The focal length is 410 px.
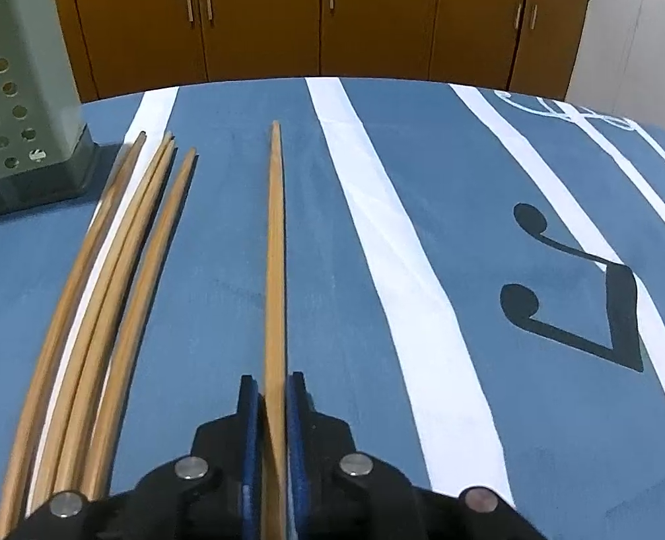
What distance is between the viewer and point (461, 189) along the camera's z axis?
0.714 feet

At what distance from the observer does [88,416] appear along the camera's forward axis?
0.110 metres

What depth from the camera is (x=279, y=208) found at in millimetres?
185

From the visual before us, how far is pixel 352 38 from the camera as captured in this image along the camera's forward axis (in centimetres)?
120.8

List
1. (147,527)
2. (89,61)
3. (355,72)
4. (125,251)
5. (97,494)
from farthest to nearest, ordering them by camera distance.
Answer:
(355,72) > (89,61) > (125,251) > (97,494) > (147,527)

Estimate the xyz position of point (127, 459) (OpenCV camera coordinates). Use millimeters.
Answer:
(-63, 60, 105)

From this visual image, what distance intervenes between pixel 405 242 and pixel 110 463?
0.148m

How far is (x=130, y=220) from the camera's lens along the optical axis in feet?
0.570

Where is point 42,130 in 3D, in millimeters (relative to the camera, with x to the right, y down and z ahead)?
(-144, -75, 159)

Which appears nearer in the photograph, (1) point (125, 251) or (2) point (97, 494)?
(2) point (97, 494)

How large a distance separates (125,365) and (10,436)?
0.177ft

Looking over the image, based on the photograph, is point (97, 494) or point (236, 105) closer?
point (97, 494)

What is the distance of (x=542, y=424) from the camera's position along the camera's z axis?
0.412ft

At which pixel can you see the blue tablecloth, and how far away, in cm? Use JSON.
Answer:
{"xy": [570, 421], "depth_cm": 12.6}

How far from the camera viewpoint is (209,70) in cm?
116.8

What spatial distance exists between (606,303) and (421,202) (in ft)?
0.361

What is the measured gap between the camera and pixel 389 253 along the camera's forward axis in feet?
0.580

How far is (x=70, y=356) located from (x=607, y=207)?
0.313 metres
